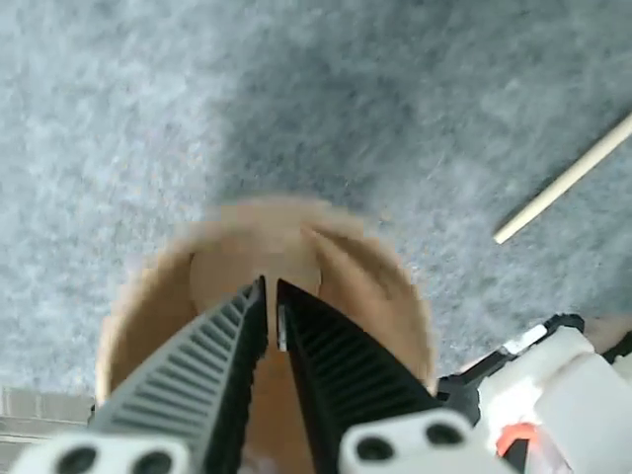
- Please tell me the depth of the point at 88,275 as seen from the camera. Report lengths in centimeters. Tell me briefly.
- 17.2 cm or so.
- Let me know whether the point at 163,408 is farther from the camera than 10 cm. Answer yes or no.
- no
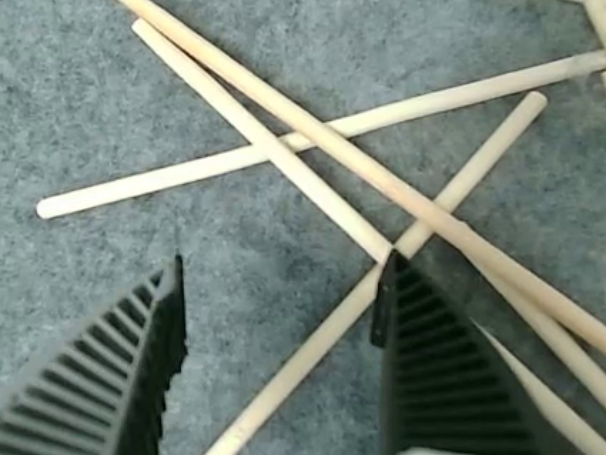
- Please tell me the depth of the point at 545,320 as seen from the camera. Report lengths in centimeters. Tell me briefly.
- 15.7 cm or so.
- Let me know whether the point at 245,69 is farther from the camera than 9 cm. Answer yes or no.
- yes
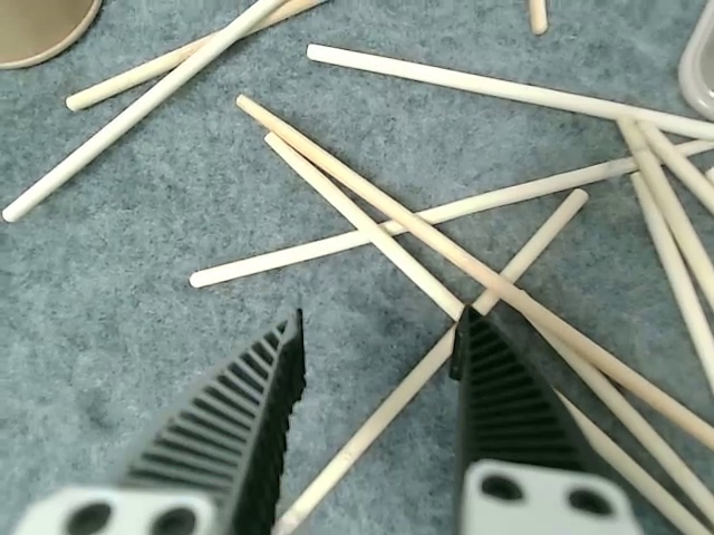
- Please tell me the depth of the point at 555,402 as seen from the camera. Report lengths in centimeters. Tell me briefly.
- 9.5 cm or so.
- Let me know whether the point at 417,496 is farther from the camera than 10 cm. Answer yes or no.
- yes
